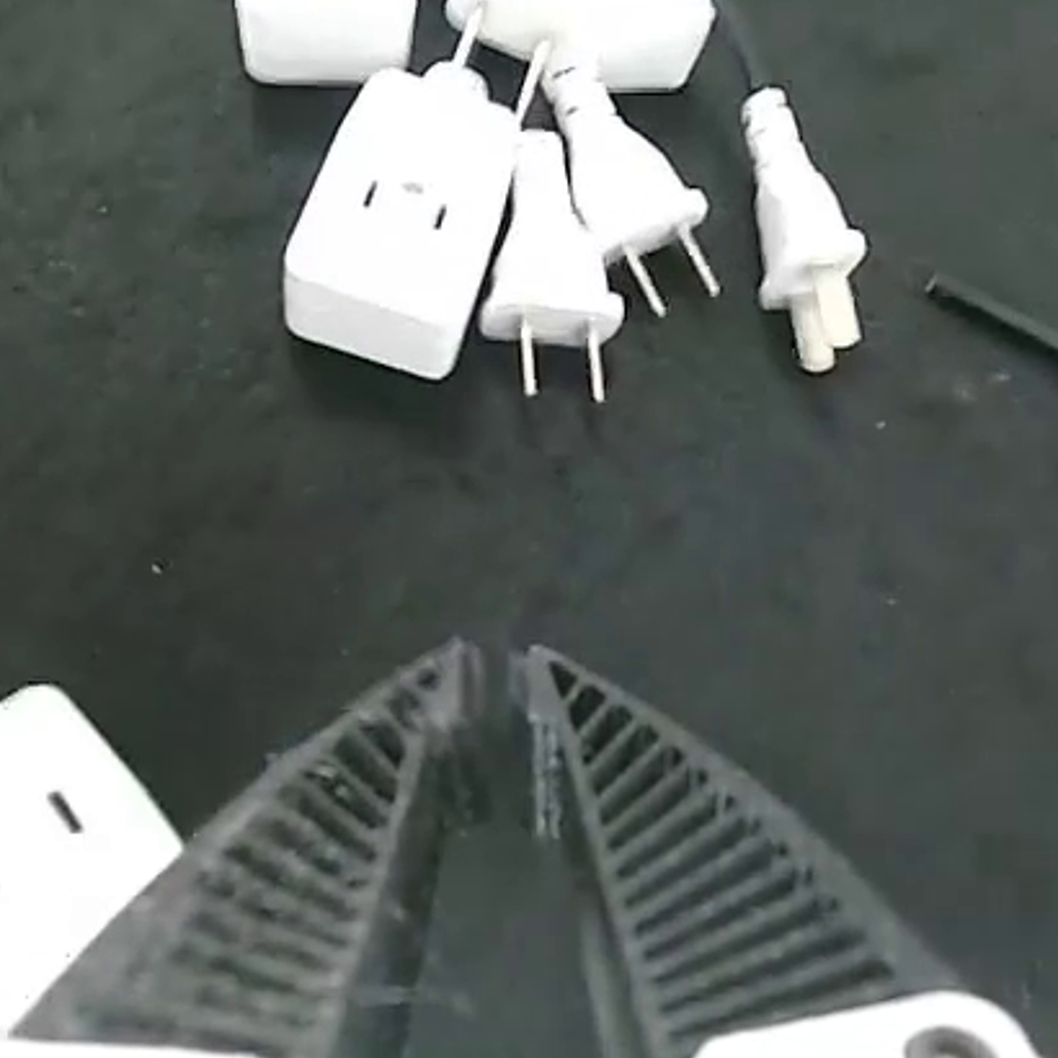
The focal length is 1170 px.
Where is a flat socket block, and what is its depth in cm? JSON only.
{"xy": [385, 238], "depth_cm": 19.1}
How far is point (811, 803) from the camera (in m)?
0.198
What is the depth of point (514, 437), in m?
0.206
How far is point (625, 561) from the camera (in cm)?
20.4
